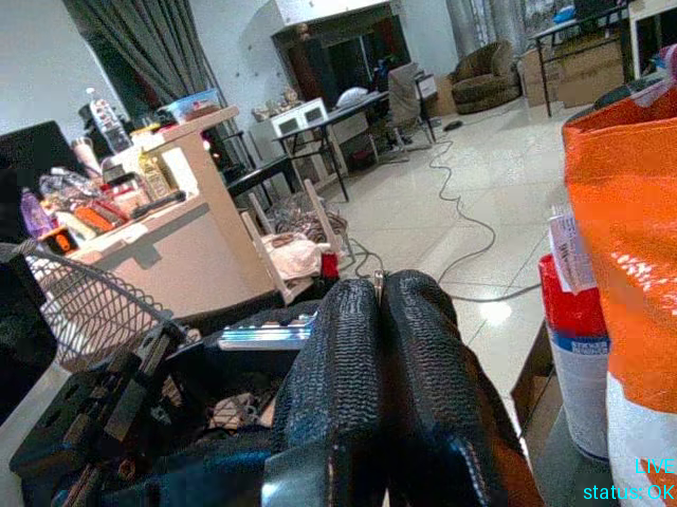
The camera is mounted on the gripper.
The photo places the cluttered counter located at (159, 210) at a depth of 119.9 centimetres.
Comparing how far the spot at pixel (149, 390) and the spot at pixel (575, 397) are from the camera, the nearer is the spot at pixel (149, 390).
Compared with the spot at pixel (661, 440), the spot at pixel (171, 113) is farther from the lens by 103.5 centimetres.
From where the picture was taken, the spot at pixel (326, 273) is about 147.1 centimetres away.
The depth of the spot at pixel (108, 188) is 122.0 centimetres.
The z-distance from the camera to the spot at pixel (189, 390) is 15.4 centimetres.
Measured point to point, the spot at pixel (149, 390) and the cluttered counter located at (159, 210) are 116.1 centimetres apart.
